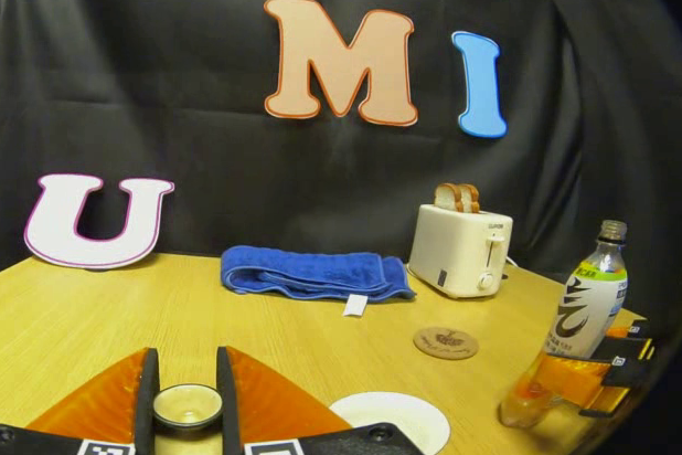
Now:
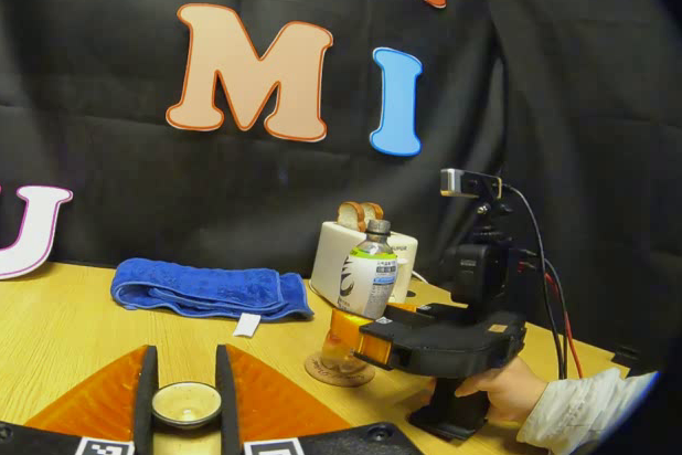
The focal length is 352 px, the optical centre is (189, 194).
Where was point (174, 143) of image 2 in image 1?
[273, 132]
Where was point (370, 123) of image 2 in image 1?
[457, 105]
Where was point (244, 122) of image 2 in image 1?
[340, 108]
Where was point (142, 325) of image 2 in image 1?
[253, 308]
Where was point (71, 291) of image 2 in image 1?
[179, 278]
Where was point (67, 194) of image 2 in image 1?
[169, 186]
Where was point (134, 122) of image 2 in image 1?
[232, 113]
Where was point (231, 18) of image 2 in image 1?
[315, 9]
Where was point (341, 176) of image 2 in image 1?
[435, 158]
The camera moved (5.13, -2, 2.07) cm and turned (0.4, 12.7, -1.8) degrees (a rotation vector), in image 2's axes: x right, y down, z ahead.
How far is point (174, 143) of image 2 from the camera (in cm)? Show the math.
Match in image 1: (273, 132)
Lens distortion: too large to triangulate
Depth ≈ 70.1 cm
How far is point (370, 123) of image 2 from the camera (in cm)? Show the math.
Match in image 1: (457, 105)
Lens distortion: too large to triangulate
Depth ≈ 70.3 cm
